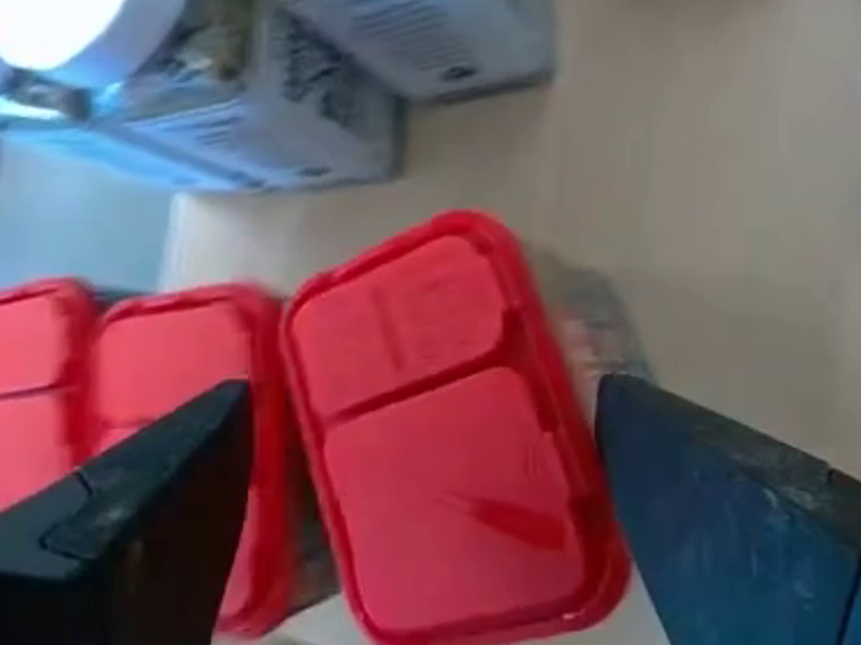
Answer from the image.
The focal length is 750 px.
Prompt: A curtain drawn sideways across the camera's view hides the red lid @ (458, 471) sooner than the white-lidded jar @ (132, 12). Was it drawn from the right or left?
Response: Right.

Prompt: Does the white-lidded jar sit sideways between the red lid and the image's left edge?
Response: Yes.

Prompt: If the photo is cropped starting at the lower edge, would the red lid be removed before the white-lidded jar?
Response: Yes.

